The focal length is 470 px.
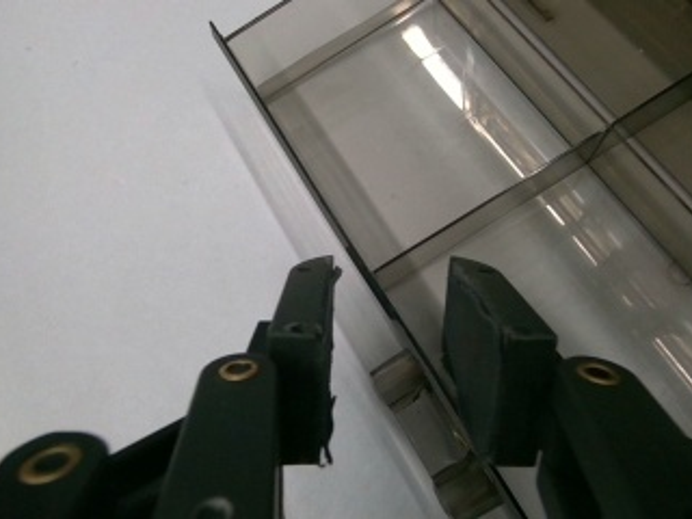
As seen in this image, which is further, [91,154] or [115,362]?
[91,154]

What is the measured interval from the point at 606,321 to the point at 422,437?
0.171 feet

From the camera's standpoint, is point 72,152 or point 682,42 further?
point 72,152

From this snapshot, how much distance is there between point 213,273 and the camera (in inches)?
5.27

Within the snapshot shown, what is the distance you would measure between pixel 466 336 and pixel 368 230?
0.179ft

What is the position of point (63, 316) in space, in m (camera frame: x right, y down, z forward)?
(-0.083, 0.017, 0.137)

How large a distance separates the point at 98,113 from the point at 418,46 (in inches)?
4.29

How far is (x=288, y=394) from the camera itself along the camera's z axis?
0.224 ft

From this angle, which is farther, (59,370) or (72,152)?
(72,152)

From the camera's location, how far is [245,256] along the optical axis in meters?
0.134

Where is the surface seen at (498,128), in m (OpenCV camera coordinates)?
(0.043, -0.037, 0.133)

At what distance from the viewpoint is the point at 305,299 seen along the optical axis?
7.8 centimetres

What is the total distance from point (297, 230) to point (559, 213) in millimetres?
70

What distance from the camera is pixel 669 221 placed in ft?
0.386

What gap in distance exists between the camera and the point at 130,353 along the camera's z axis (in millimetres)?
130

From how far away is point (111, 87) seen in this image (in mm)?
162

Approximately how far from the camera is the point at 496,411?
0.228ft

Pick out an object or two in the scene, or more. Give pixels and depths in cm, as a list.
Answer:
- pulled-out bottom drawer (489, 217): 12.6 cm
